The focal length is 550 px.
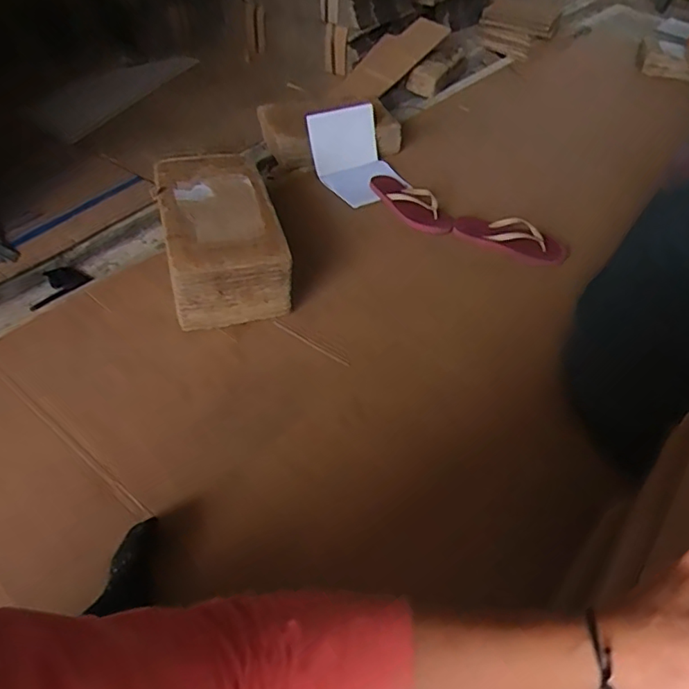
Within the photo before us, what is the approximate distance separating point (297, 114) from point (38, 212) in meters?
0.639

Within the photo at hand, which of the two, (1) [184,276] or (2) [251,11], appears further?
(2) [251,11]

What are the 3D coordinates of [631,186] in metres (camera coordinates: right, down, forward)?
(0.761, -0.418, 1.456)

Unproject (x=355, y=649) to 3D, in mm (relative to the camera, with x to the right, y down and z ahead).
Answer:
(6, 163, 295)

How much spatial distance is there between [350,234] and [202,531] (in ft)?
2.499

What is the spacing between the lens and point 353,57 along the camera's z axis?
182.0 cm

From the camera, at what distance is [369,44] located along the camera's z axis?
6.008ft

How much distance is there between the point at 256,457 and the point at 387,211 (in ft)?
2.464

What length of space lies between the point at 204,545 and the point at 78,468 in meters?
0.216

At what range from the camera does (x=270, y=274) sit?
0.999 m

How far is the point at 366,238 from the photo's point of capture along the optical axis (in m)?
1.285

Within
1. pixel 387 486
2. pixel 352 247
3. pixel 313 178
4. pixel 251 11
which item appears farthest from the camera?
pixel 251 11

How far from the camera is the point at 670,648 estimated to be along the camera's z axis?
0.856 ft

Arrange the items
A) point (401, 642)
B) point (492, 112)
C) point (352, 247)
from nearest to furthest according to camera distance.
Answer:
1. point (401, 642)
2. point (352, 247)
3. point (492, 112)

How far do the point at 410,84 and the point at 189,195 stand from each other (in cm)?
106.7

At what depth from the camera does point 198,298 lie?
3.235ft

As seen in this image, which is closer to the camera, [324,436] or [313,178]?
[324,436]

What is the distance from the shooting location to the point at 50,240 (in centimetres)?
108.3

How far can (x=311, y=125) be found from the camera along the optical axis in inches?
54.01

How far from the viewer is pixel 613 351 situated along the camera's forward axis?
2.885ft

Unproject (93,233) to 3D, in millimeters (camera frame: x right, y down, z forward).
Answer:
(-524, -233, 1150)

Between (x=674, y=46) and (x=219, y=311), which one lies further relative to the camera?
(x=674, y=46)

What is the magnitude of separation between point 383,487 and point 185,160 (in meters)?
0.774
